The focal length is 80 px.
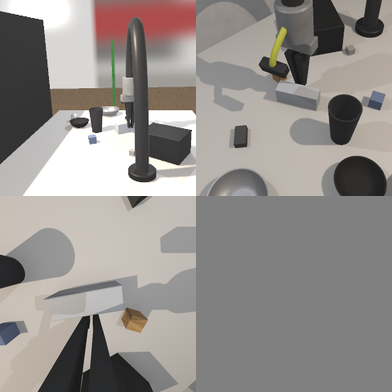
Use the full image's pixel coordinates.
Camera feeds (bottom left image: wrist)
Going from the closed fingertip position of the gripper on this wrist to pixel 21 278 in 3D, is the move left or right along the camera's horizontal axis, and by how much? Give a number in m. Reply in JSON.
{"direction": "left", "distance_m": 0.125}

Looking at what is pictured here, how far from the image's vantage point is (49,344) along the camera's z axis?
0.631 ft

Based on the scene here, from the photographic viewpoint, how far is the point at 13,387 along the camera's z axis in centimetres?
24.4

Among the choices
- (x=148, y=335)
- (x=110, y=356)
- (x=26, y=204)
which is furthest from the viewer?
(x=110, y=356)

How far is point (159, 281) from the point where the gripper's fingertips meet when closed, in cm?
14.0

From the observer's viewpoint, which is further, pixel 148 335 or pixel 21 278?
pixel 148 335

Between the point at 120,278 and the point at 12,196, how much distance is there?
0.654ft

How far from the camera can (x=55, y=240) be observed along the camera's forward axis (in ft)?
0.417

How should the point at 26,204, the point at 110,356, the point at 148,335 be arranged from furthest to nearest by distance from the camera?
the point at 110,356 > the point at 148,335 > the point at 26,204

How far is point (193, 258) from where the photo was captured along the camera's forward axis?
133 millimetres

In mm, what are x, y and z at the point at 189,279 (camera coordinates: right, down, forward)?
(167, -26, 144)

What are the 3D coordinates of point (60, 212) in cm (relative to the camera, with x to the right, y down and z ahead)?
(-5.5, -12.1, 11.7)

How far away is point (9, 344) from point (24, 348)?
3.6 centimetres

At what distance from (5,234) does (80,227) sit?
0.121 m

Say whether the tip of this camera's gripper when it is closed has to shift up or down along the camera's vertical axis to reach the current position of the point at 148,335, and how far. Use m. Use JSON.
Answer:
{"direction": "down", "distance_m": 0.058}

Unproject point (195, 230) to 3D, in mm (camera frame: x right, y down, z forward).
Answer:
(151, -99, 122)

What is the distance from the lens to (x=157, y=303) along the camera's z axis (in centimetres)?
15.8

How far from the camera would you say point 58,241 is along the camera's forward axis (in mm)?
128

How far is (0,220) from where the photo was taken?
12.0 centimetres

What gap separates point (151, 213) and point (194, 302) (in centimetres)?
18.2

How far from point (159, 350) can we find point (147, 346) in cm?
3.3

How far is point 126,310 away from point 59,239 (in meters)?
0.174

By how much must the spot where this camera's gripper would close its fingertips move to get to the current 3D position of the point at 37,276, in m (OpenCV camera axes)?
(-0.100, -0.071, 0.010)

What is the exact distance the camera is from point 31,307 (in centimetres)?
16.3

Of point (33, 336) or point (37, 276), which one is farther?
point (33, 336)

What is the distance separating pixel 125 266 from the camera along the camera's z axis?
5.44 inches
